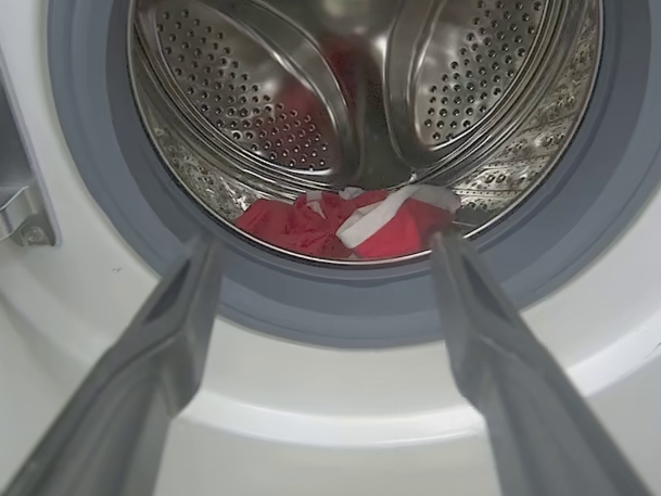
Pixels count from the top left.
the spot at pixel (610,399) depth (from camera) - 0.377 m
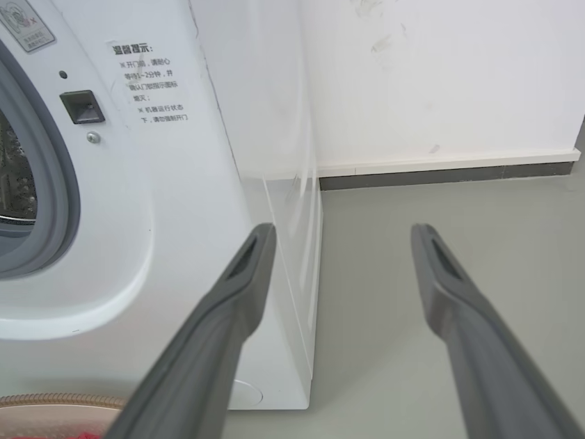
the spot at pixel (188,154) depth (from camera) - 0.242 m
